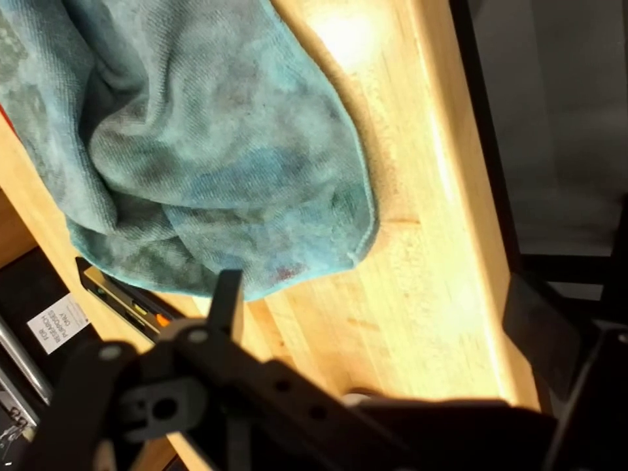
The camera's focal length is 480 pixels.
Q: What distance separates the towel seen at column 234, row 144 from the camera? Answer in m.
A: Estimated at 0.290m.
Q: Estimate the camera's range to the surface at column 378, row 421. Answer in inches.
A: Close to 3.3in.
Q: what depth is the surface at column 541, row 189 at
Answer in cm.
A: Maybe 120.9cm.
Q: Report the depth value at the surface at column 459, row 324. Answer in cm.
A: Looks like 29.0cm.
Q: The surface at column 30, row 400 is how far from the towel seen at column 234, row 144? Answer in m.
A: Straight line: 2.609m.
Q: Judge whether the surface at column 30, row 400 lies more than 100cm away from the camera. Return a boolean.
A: true
